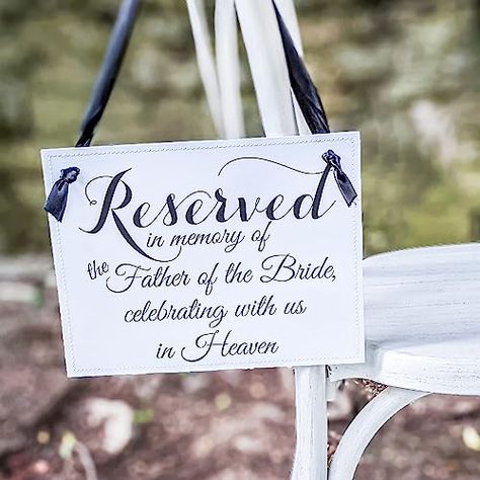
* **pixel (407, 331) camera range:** 122.4cm
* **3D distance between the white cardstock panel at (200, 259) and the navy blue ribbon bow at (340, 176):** 13.9cm
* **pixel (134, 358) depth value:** 115.8cm
